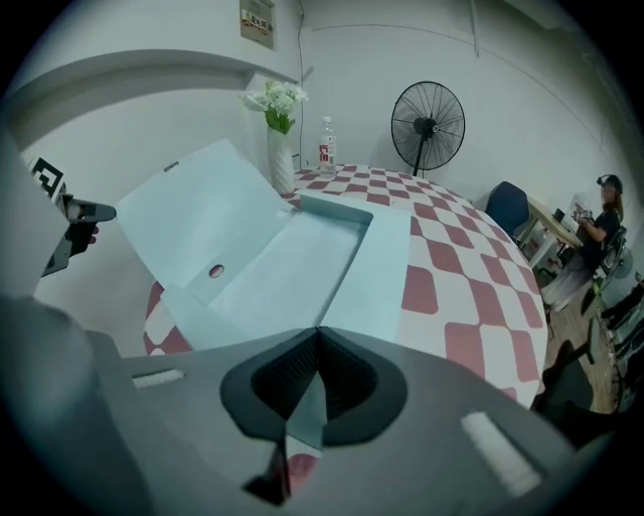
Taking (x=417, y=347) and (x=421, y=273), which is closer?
(x=417, y=347)

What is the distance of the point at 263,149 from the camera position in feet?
3.62

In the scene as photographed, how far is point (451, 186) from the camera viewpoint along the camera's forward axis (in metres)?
1.33

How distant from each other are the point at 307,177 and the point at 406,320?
0.60m

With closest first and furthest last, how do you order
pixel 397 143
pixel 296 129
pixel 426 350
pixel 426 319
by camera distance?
1. pixel 426 350
2. pixel 426 319
3. pixel 397 143
4. pixel 296 129

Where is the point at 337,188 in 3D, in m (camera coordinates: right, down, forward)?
(0.062, -0.216, 0.476)

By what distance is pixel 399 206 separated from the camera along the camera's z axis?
1.250 feet

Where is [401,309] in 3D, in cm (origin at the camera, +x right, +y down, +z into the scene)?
(10.9, 7.2, 17.9)

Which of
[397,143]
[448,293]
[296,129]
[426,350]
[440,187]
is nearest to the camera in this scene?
[426,350]

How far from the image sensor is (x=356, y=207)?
0.28 m

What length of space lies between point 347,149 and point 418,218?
5.024ft

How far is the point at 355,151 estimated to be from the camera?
1446mm

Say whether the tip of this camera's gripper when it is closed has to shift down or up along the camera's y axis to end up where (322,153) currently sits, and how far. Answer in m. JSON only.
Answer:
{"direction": "up", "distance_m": 0.431}

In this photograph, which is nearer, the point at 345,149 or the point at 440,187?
the point at 440,187

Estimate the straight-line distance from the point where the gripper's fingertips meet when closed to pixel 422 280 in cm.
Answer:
19.6

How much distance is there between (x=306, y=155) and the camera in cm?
157.4

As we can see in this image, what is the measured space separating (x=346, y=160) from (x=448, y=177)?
3.813 ft

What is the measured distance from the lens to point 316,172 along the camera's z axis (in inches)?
25.30

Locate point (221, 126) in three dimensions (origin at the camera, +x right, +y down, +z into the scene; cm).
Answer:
(-63.9, -84.9, 73.2)

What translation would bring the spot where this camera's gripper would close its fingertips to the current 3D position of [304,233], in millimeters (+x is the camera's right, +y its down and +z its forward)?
(-21, -95, 187)

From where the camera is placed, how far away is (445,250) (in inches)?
9.92

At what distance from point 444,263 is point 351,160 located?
167.6cm

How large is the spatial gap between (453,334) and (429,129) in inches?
61.80

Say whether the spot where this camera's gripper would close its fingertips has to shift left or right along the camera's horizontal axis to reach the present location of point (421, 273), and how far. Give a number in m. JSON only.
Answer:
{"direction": "right", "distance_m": 0.171}

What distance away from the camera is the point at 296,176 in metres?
0.61

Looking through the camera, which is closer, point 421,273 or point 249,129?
point 421,273

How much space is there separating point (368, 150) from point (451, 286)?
1.71 meters
